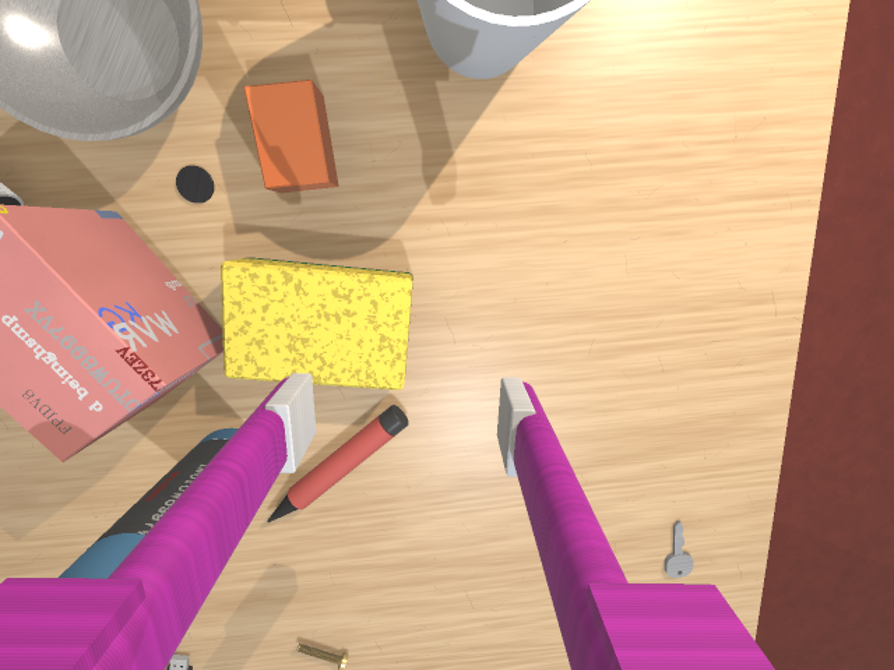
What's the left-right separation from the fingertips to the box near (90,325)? 14.5 centimetres left, roughly.
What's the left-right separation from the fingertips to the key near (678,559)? 19.8 centimetres right, roughly.
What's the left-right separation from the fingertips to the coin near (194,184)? 13.1 centimetres left, roughly.
